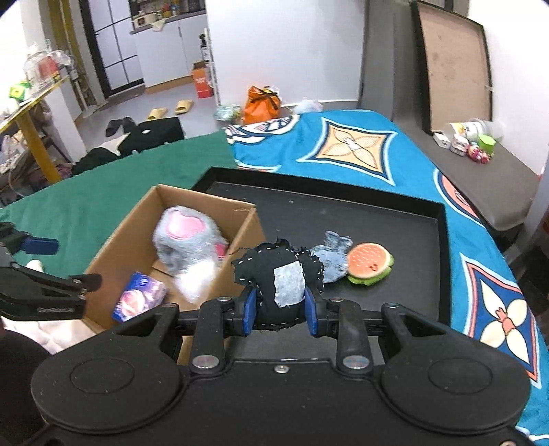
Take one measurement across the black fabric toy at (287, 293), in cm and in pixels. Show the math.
Real span ≈ 4.6 cm
Opposite edges: (265, 242), (300, 322)
Span in the image = √((300 − 265)² + (322 − 242)²) = 87 px
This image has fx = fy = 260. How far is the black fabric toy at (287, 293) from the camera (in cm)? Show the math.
Depth = focal length × real span ÷ span in the image = 260 × 4.6 ÷ 87 = 13.7 cm
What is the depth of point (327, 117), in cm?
59.0
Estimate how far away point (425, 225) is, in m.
0.354
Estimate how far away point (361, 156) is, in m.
0.479
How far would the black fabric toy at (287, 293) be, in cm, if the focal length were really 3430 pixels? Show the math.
Depth = focal length × real span ÷ span in the image = 3430 × 4.6 ÷ 87 = 181.4 cm
